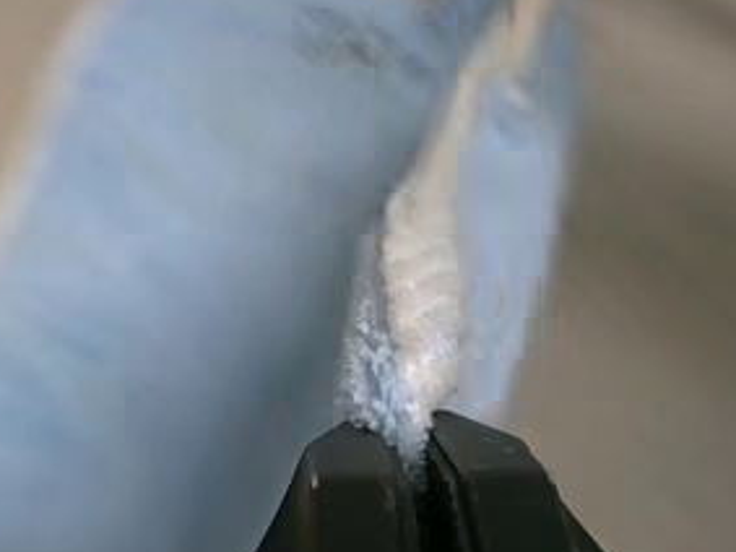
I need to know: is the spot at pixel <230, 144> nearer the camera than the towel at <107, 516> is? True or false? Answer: false
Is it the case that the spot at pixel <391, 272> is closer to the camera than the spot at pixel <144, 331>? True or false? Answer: true
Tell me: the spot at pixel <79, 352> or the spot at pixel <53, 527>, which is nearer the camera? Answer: the spot at pixel <53, 527>
